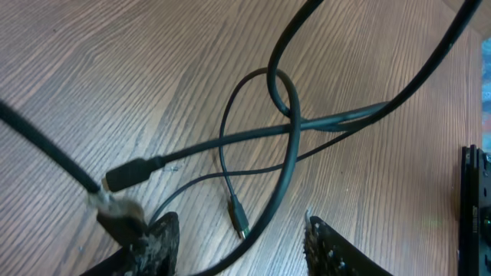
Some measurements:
Which way should the end effector shift to line up with the small connector located at <235, 210>, left or right?
Answer:
Left
Along the approach axis only, how far from the fingertips to the small connector located at <235, 210> (millimeters)?
Answer:
135 millimetres
